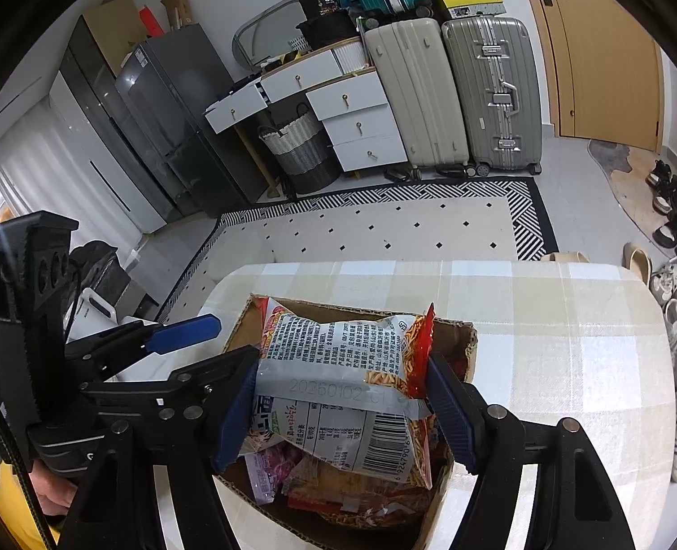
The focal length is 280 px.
If I'm looking through this camera, how far away is the spot at <160, 231>? Answer in a sentence. -> The spot at <160, 231> has a depth from the camera of 3.099 metres.
I'd like the distance from the camera to the box at <462, 341>. Answer in a sentence. -> The distance from the camera to the box at <462, 341> is 0.178 metres.
From this vantage point, how far off is the spot at <380, 475>? Answer in a sentence. -> The camera sees the spot at <380, 475> at a depth of 0.089 metres.
From the camera, how far is the spot at <402, 441>? Answer in a sentence. -> Looking through the camera, the spot at <402, 441> is about 0.091 metres away.
I'd like the distance from the camera to the spot at <517, 185>. Answer in a sentence. -> The range from the camera to the spot at <517, 185> is 1.166 metres.
distance from camera to the spot at <456, 133>? Answer in a sentence. -> The camera's distance to the spot at <456, 133> comes out to 1.229 metres.
